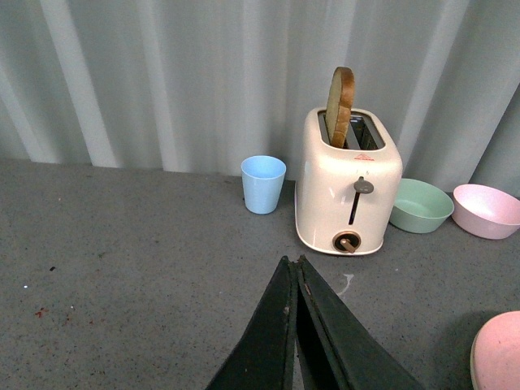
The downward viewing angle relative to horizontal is 33 deg.
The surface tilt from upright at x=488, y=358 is 53 deg.
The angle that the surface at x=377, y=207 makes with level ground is 87 deg.
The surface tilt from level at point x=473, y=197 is 54 deg.
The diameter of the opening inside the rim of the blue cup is 78 mm.
